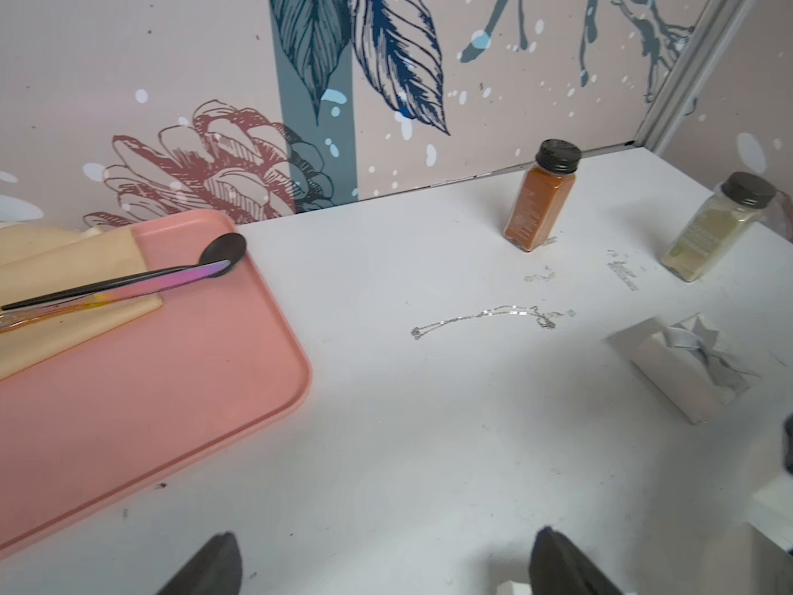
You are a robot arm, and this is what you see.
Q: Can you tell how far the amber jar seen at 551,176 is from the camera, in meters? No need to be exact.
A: I'd say 0.39 m.
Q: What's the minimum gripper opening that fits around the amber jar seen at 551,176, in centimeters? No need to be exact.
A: The amber jar seen at 551,176: about 5 cm.
